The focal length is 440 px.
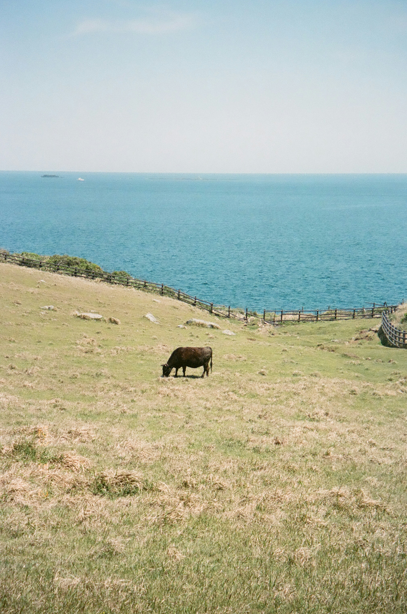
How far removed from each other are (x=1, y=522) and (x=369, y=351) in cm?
3212

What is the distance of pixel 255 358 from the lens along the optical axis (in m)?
30.2

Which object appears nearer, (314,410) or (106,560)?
(106,560)

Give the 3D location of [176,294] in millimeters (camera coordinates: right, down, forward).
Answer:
(-3319, -1543, 53568)

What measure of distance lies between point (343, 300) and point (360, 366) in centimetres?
4501

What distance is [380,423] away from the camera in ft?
62.3

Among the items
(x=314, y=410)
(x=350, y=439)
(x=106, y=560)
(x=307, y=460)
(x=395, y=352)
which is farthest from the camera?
(x=395, y=352)

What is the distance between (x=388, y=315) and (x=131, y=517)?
141 feet

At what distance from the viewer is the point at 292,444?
1526 cm

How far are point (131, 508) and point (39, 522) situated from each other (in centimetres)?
192

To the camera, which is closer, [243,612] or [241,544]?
[243,612]

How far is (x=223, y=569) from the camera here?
279 inches

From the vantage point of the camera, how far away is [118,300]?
43716 mm

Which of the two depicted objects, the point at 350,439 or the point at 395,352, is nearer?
the point at 350,439

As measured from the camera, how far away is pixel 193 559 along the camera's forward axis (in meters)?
7.35

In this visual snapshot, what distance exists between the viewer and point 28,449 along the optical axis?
1167cm

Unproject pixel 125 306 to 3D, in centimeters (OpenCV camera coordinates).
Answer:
(-749, -5, 4209)

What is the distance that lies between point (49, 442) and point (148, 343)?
733 inches

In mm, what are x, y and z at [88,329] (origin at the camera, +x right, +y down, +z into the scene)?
(-8497, 1695, 32486)

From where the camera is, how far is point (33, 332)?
98.1 feet

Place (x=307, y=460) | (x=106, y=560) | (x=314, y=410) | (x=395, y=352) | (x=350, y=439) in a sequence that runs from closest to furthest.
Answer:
(x=106, y=560)
(x=307, y=460)
(x=350, y=439)
(x=314, y=410)
(x=395, y=352)

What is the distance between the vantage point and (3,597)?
540cm

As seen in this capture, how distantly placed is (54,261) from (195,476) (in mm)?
56268
